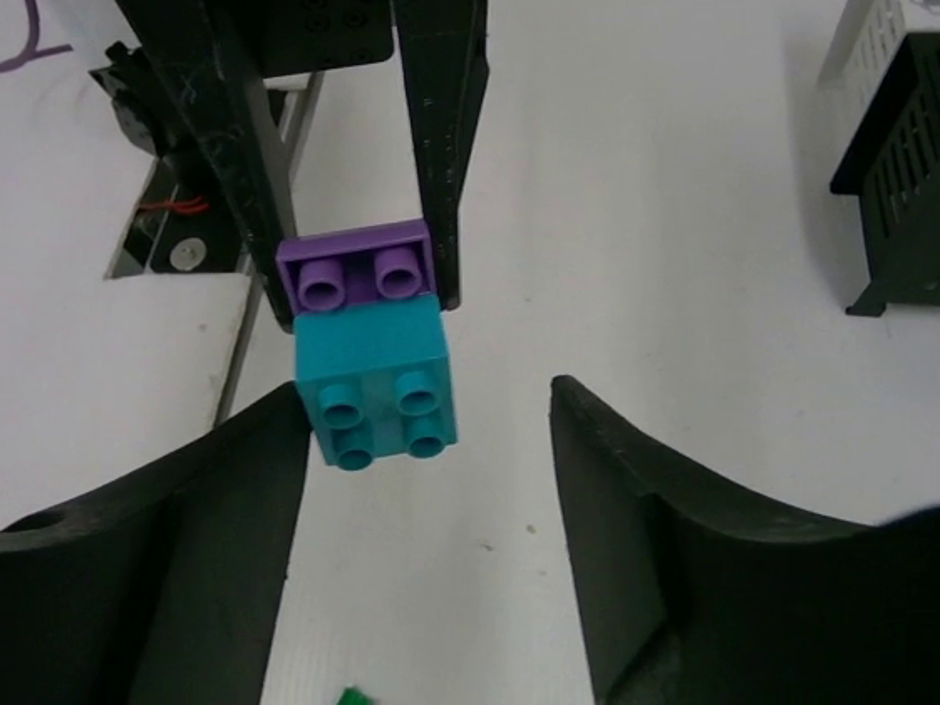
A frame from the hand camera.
the teal lego @ (371, 362) depth value: 14 cm
the purple brick @ (381, 262) depth value: 14 cm
the teal lego @ (371, 362) width, estimated: 3 cm
the purple brick @ (381, 262) tip-to-tip length: 3 cm
